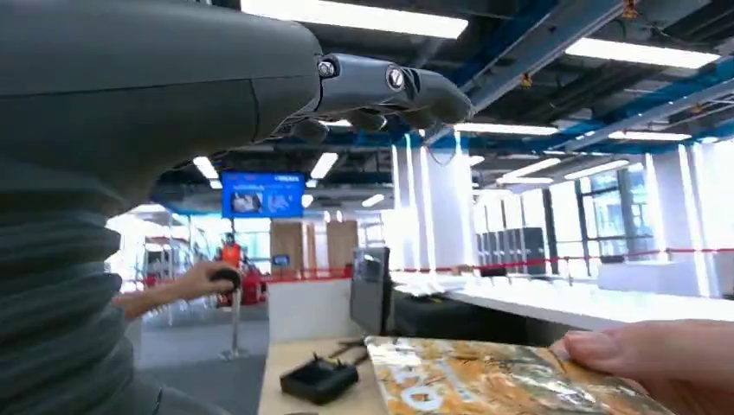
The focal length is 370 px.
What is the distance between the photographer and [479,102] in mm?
3318

